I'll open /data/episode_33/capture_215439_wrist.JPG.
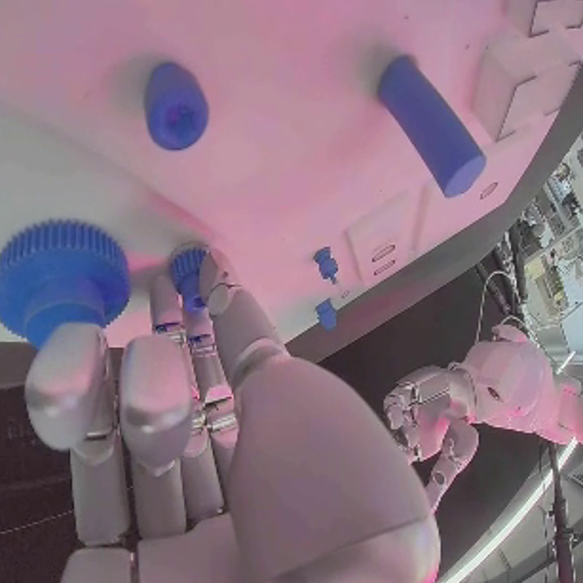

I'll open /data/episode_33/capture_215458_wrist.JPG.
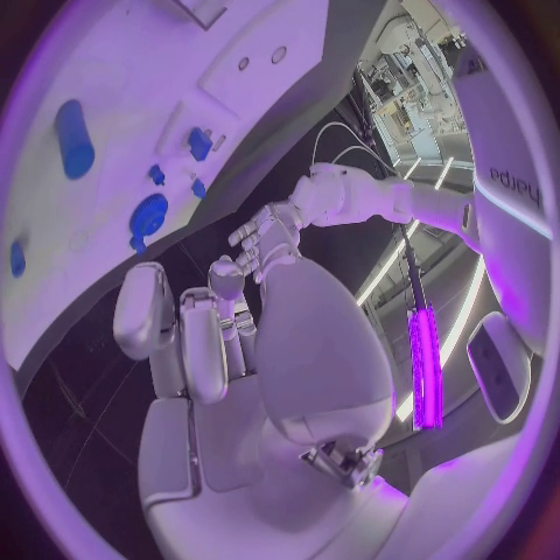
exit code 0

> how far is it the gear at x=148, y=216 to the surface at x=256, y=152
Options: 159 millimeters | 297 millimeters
297 millimeters
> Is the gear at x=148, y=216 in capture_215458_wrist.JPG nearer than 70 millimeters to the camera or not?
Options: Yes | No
No
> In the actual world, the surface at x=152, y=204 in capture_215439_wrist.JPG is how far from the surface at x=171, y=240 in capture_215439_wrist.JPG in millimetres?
23 millimeters.
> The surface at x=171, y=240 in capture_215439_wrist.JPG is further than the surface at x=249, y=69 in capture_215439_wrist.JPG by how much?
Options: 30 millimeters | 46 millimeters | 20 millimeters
46 millimeters
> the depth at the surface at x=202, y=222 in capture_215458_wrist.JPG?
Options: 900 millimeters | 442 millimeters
442 millimeters
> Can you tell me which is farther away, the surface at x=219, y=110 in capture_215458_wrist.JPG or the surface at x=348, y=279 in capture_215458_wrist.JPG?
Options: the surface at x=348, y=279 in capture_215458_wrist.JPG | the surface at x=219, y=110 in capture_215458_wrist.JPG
the surface at x=348, y=279 in capture_215458_wrist.JPG
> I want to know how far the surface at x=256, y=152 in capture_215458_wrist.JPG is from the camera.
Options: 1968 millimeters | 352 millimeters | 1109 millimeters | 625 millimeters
352 millimeters
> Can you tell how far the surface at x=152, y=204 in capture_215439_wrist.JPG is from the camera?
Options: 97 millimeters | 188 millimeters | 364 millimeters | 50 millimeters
97 millimeters
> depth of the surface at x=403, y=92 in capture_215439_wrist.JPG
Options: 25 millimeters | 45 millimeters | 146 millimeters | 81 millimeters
81 millimeters
